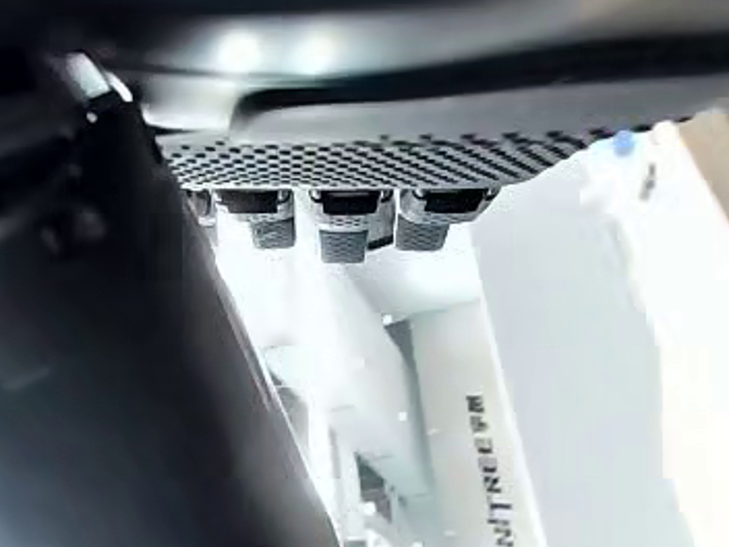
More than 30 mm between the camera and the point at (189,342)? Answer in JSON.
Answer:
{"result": true}
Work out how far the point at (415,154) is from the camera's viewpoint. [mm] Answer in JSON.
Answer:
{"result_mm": 84}
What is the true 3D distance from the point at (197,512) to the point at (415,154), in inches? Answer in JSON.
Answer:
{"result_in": 2.0}
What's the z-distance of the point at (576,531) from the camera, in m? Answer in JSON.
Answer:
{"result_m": 1.117}
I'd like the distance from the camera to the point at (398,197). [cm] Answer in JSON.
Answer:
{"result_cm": 12.7}
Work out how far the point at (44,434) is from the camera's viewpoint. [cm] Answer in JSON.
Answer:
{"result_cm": 5.0}
